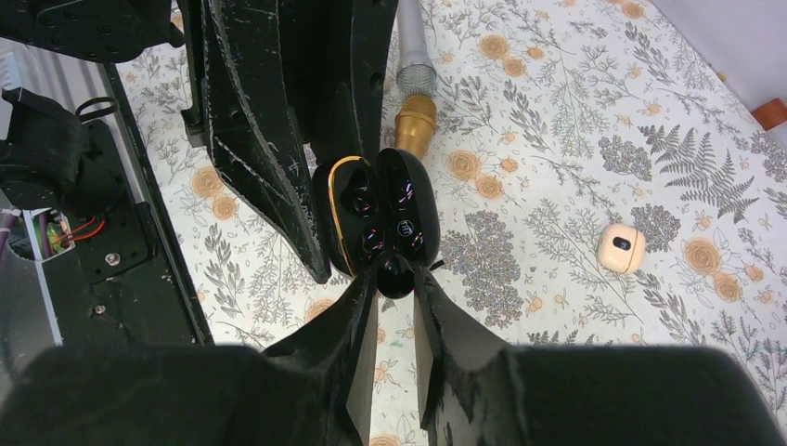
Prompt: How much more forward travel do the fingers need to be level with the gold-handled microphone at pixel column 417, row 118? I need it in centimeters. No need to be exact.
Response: In the pointing direction, the distance still to close between the jaws and the gold-handled microphone at pixel column 417, row 118 is 30 centimeters.

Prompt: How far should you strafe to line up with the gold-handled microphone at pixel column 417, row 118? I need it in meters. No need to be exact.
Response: Centering the tool tip on the gold-handled microphone at pixel column 417, row 118 calls for a sideways translation of 0.02 meters to the right.

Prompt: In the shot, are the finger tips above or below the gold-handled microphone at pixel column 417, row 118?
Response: The finger tips appear below the gold-handled microphone at pixel column 417, row 118 in the shot.

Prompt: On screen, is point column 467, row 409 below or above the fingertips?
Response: Point column 467, row 409 appears below the fingertips in the photo.

